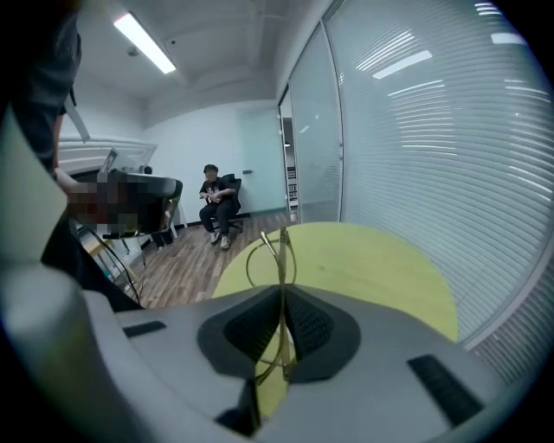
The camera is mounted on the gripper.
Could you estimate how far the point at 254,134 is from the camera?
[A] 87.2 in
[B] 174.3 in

A

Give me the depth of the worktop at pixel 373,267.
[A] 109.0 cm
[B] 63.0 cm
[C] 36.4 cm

C

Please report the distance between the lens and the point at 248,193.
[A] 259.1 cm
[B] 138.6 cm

A

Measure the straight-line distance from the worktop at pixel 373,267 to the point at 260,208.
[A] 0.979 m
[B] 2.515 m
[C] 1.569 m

B

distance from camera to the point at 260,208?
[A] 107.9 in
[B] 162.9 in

A

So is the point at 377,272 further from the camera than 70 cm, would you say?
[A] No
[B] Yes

A

